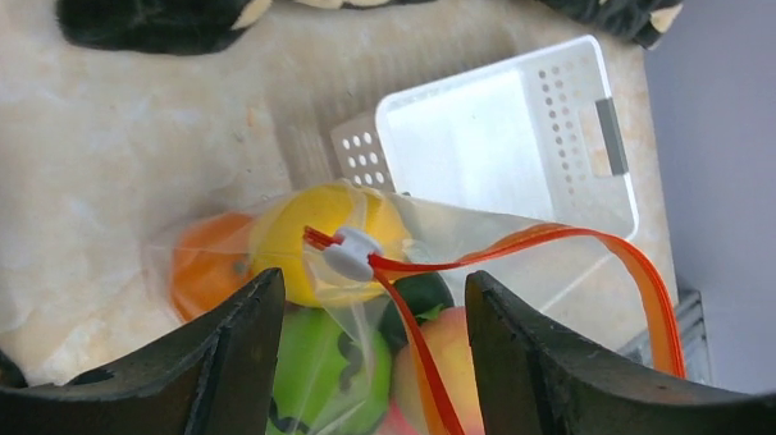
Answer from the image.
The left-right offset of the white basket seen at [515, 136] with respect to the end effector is 15 cm right.
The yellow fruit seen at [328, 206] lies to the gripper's left.
